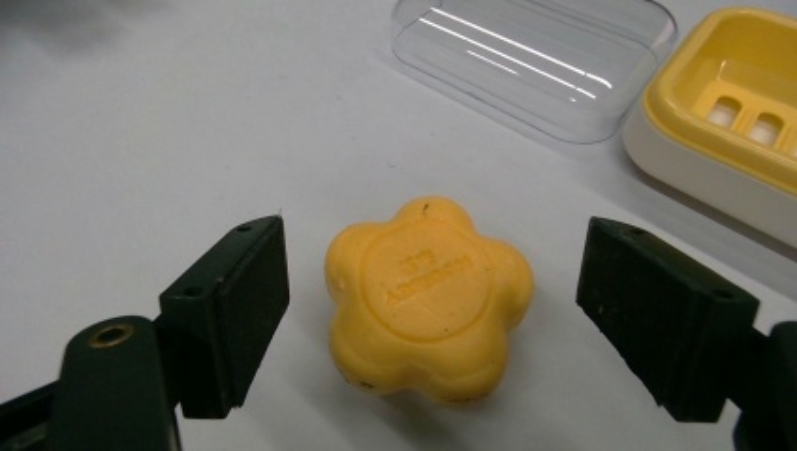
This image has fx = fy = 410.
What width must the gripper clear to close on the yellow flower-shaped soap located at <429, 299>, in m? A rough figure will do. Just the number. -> 0.06
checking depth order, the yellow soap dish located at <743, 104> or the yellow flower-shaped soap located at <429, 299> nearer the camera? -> yellow flower-shaped soap
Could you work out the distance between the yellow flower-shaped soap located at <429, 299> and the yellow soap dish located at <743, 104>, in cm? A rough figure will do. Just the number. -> 18
